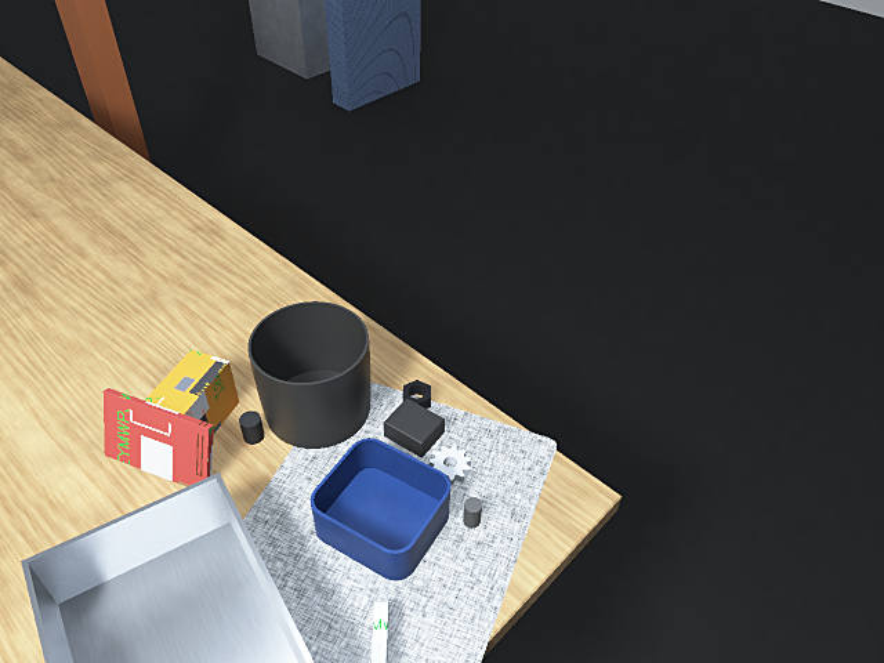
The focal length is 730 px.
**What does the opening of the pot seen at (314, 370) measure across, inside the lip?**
About 12 centimeters.

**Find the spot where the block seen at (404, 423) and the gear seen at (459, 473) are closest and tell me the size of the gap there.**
About 1 centimeter.

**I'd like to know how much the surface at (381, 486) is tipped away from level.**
About 0 deg.

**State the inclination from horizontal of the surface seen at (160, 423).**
About 68 deg.

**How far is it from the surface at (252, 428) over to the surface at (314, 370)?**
About 12 centimeters.

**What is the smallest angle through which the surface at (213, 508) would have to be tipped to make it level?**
About 90 deg.

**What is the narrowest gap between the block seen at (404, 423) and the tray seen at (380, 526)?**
About 3 centimeters.

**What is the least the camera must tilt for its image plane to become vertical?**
About 43 deg.

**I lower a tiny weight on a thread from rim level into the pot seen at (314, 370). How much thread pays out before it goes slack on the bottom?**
About 10 centimeters.

